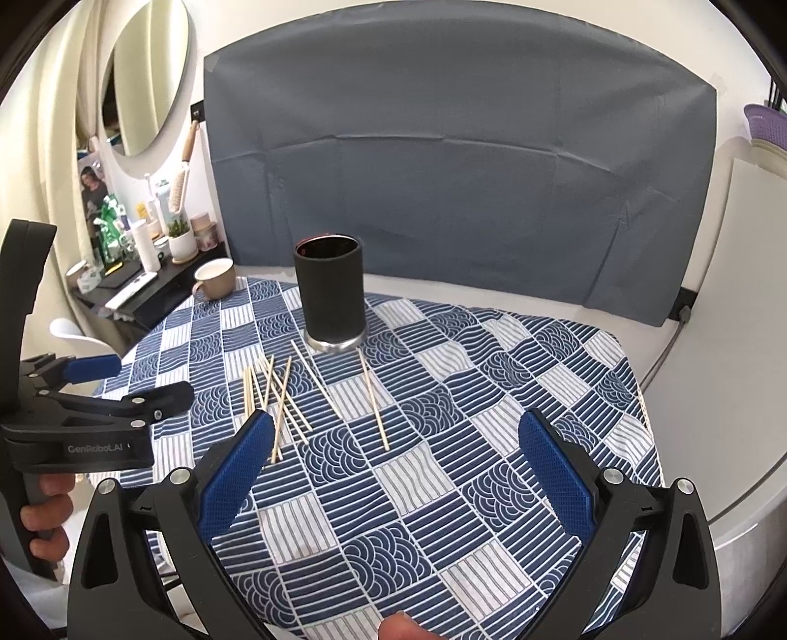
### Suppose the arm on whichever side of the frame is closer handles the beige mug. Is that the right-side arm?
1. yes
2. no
2

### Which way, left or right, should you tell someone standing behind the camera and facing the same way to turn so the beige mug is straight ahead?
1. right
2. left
2

